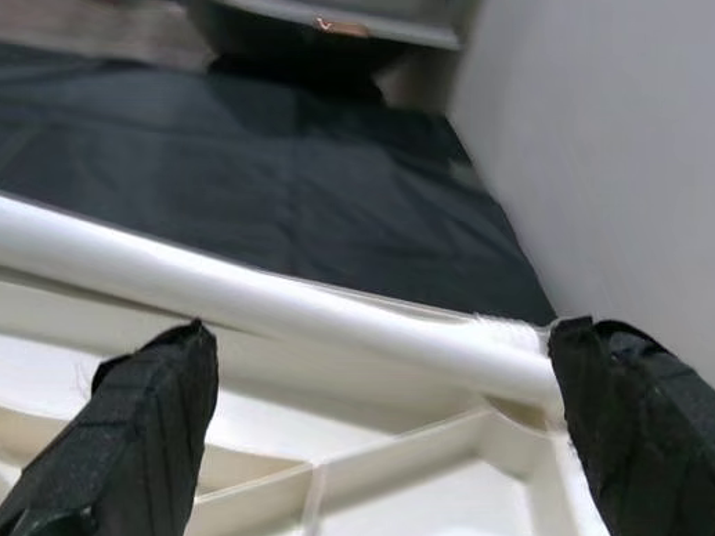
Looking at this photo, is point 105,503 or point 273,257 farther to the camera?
point 273,257

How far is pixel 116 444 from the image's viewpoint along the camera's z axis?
0.065m

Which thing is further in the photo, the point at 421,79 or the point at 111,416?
the point at 421,79

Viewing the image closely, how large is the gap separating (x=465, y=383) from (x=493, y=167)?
0.352 metres

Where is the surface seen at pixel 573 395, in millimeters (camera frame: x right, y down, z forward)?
(37, 22, 97)

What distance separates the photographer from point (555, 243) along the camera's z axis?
1.549 ft

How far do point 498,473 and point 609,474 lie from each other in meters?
0.205

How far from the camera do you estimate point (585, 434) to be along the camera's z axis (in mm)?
92

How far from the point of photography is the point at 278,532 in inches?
8.75

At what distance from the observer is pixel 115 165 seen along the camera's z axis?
1.614 ft

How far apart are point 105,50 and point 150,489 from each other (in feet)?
3.702

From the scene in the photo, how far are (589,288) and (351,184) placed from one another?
0.773ft

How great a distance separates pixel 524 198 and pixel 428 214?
88mm

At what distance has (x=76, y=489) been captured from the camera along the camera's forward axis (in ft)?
0.193

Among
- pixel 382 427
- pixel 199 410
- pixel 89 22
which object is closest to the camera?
pixel 199 410

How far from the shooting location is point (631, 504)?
0.261ft

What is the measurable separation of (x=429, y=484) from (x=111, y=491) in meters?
0.224

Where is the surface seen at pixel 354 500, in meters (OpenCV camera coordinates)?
(-0.001, 0.101, 0.242)

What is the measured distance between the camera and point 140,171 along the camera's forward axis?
1.611 ft

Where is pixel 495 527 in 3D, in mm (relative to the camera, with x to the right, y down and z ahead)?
(62, 117, 253)

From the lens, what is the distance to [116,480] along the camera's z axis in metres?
0.062

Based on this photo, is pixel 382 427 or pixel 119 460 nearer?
pixel 119 460

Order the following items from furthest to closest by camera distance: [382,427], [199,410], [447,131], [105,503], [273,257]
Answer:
1. [447,131]
2. [273,257]
3. [382,427]
4. [199,410]
5. [105,503]
